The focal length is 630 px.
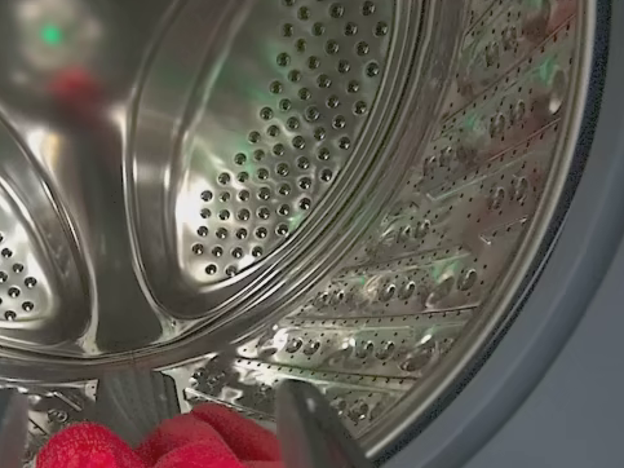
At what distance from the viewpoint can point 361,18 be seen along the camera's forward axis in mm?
445

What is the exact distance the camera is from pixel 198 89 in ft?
1.411

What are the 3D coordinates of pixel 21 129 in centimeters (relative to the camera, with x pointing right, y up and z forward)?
(-19.4, 7.2, 41.0)

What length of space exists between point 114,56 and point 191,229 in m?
0.132

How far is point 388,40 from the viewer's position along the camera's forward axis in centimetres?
45.1

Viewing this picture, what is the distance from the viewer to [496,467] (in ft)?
0.601

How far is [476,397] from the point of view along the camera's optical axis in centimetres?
20.0

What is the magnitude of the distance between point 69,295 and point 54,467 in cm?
25.6

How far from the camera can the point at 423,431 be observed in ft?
0.704

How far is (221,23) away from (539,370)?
31.3 cm

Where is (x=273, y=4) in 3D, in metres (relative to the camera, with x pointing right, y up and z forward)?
(-0.026, 0.142, 0.424)

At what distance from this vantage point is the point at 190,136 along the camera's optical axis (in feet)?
1.449

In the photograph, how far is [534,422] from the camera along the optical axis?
0.178 metres

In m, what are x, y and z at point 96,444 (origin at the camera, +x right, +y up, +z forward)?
(-0.082, -0.082, 0.227)

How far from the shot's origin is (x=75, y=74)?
0.407 metres
